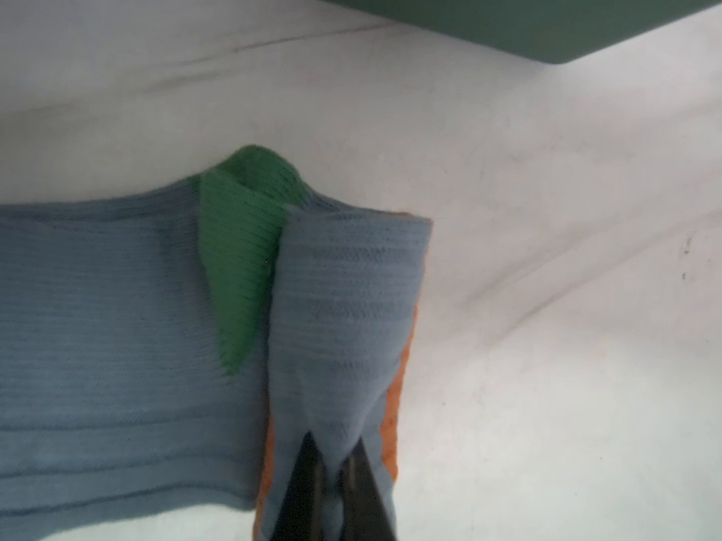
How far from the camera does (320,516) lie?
0.223 feet

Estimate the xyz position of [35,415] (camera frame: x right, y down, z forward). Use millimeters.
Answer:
(-86, 36, 82)

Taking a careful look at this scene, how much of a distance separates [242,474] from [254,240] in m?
0.074

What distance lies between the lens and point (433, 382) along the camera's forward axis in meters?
0.146

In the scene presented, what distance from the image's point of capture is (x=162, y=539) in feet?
0.348

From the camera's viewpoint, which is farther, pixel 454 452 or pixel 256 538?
pixel 454 452

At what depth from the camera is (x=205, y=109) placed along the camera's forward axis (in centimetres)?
9.8

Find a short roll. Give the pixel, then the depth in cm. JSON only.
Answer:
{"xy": [344, 313], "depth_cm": 8.1}

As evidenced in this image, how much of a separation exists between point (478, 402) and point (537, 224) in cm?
8.0

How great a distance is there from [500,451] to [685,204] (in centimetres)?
17.0

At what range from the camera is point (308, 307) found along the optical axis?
0.269ft

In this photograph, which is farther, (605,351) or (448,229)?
(605,351)

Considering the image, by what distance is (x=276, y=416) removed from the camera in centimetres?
9.0

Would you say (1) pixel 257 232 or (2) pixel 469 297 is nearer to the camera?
(1) pixel 257 232

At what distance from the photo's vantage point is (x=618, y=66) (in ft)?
0.572

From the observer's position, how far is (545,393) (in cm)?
17.5

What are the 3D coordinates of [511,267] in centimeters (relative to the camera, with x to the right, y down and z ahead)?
(6.6, -0.2, 15.8)

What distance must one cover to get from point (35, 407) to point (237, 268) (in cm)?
6.3
